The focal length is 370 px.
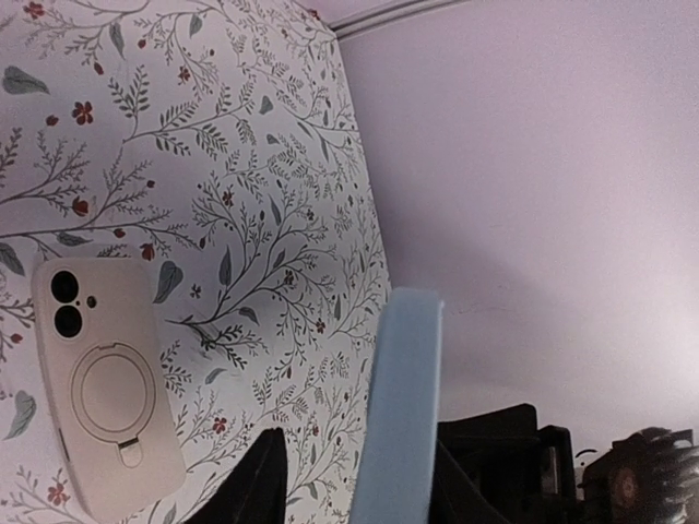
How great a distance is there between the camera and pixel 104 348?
169 millimetres

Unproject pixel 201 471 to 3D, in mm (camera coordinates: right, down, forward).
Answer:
(-103, 153, 222)

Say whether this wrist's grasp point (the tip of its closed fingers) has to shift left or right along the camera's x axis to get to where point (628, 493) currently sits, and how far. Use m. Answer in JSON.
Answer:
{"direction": "right", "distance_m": 0.096}

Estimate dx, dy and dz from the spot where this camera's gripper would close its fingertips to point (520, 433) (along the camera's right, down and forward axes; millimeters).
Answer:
(84, 34, 59)

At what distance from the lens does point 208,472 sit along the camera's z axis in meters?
0.23

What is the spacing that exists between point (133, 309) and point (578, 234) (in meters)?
0.64

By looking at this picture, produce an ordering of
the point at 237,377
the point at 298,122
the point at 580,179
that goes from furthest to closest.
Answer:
the point at 580,179 → the point at 298,122 → the point at 237,377

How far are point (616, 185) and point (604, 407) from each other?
0.44 meters

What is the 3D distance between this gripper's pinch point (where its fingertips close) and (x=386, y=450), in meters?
0.04

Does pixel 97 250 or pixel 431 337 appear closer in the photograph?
pixel 431 337

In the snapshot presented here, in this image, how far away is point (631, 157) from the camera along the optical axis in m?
0.49

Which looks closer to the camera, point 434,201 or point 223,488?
point 223,488

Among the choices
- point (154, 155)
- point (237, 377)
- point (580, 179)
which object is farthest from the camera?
point (580, 179)

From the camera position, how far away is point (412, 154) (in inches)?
25.11

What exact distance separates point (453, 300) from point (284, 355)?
1.351ft

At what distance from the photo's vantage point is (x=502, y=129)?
57.0 centimetres

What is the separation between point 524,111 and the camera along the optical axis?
54.9 cm

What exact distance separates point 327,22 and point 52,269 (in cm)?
62.5

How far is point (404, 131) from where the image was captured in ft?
2.08

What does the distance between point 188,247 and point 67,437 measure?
6.13 inches

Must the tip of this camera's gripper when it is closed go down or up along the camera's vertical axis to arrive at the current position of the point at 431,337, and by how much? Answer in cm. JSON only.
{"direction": "up", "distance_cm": 3.4}

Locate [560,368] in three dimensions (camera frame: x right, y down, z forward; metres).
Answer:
(0.411, 0.214, 0.612)

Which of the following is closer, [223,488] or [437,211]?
[223,488]

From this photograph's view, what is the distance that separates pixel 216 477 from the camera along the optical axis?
0.23 meters

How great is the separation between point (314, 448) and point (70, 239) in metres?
0.31

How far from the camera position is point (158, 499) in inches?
6.86

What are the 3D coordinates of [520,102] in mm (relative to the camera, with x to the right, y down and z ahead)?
(295, -262, 548)
